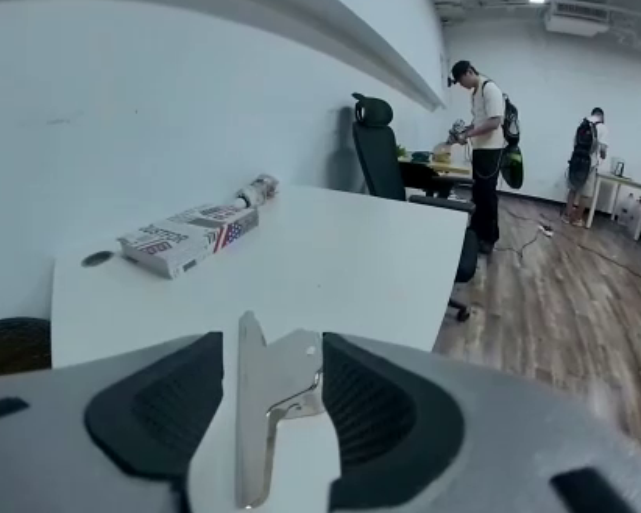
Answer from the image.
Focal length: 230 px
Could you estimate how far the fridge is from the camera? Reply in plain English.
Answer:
There isn't a fridge in this view.
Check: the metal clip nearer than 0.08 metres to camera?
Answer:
No
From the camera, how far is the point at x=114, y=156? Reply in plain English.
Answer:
That's 0.362 metres.
